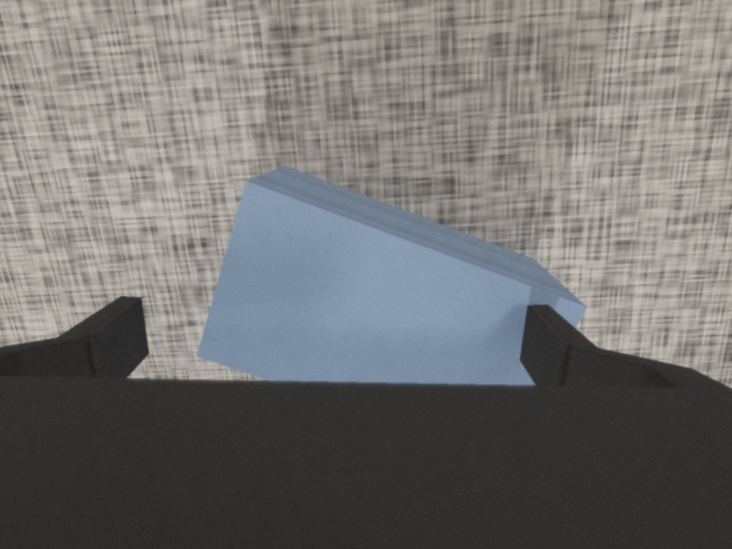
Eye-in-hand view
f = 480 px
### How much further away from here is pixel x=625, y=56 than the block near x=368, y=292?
2.7 centimetres

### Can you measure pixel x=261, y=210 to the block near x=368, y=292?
3.9 centimetres

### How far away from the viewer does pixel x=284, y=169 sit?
17.5 centimetres

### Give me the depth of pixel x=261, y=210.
13.5 centimetres

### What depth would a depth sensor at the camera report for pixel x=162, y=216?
19.1 centimetres

